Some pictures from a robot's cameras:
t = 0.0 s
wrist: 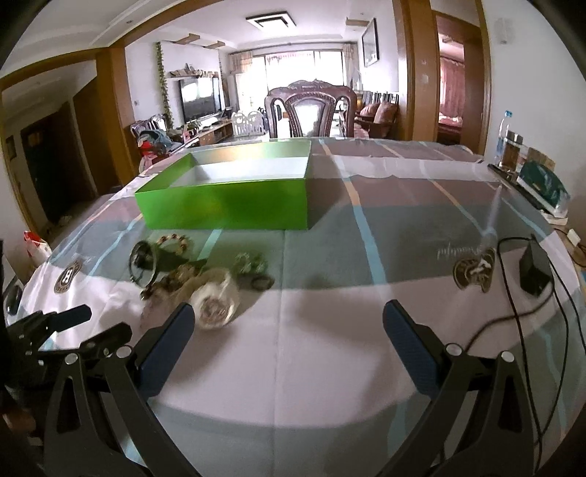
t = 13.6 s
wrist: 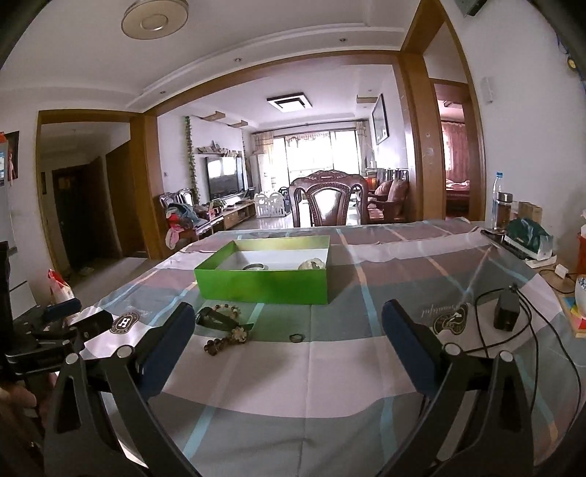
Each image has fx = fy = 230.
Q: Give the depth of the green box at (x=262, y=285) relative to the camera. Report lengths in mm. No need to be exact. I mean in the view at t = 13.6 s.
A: 415 mm
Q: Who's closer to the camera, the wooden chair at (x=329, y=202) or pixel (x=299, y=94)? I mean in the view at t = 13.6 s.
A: The wooden chair at (x=329, y=202)
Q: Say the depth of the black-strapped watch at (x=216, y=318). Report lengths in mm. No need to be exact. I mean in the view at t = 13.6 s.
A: 356 mm
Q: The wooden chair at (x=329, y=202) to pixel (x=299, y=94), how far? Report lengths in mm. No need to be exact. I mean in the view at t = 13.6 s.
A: 3530 mm
